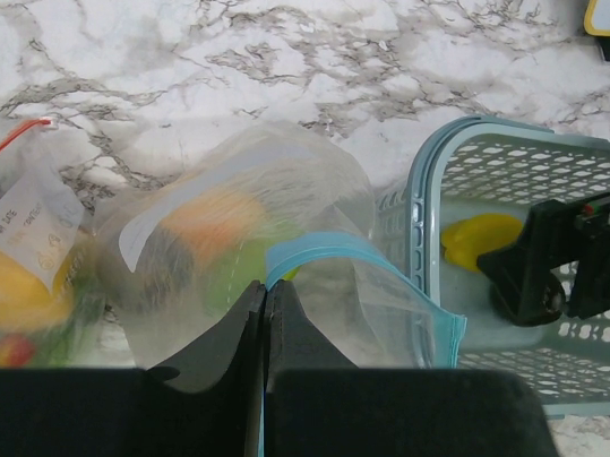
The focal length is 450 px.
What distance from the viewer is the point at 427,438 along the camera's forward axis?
0.030 metres

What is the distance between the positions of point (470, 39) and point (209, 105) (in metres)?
0.316

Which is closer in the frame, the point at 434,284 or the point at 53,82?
the point at 434,284

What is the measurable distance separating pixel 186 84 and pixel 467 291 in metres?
0.353

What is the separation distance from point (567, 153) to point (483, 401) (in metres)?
0.360

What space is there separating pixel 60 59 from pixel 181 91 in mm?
107

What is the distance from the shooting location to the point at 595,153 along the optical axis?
0.335 meters

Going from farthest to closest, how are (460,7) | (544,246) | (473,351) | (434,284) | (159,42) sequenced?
(460,7)
(473,351)
(159,42)
(544,246)
(434,284)

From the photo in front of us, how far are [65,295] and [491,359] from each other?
1.307 feet

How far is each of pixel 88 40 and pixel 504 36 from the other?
0.459 m

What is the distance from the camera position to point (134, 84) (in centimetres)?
40.2

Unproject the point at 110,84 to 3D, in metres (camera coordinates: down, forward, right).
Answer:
(-0.131, 0.396, -0.177)

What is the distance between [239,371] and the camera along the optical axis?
0.075 metres

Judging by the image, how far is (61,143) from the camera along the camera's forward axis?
37.8 centimetres

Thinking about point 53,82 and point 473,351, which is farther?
point 473,351

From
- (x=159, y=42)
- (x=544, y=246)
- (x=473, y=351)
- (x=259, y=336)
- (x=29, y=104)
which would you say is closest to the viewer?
(x=259, y=336)

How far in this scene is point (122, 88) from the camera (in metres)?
0.399

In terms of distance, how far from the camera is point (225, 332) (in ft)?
0.316

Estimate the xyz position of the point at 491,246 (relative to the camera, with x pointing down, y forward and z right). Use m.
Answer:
(0.017, 0.430, 0.179)

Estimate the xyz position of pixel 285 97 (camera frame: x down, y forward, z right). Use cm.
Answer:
(-13.0, 44.4, -2.0)

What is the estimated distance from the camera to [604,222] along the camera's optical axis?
0.989 feet

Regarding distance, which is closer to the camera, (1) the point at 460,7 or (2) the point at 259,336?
(2) the point at 259,336

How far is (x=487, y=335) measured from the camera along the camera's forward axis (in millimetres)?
471
